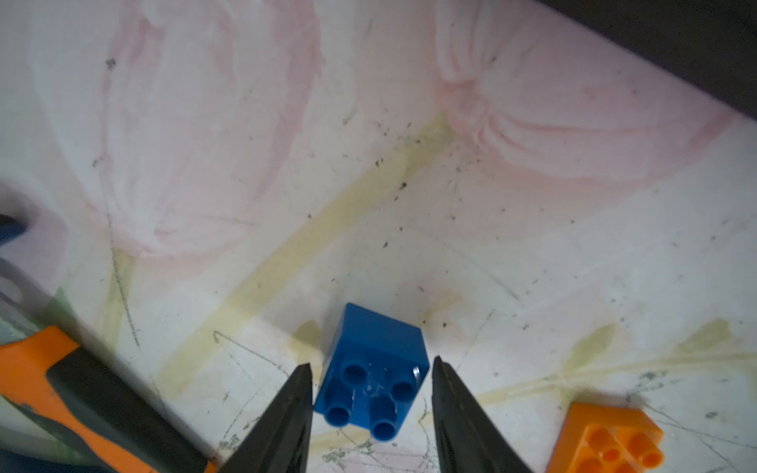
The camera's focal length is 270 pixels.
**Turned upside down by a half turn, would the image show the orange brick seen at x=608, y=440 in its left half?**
yes

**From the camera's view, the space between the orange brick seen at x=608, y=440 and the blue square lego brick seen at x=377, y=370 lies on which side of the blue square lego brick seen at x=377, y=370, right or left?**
right

